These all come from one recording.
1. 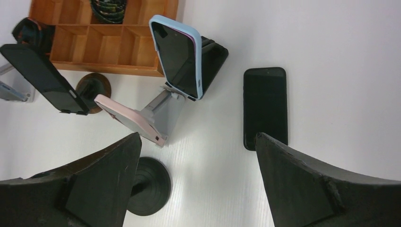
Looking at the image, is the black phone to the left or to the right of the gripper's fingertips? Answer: right
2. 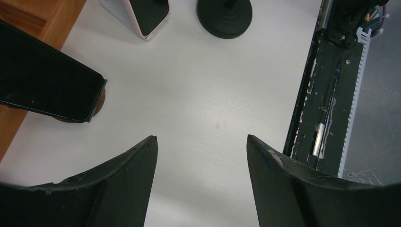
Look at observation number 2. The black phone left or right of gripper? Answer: left
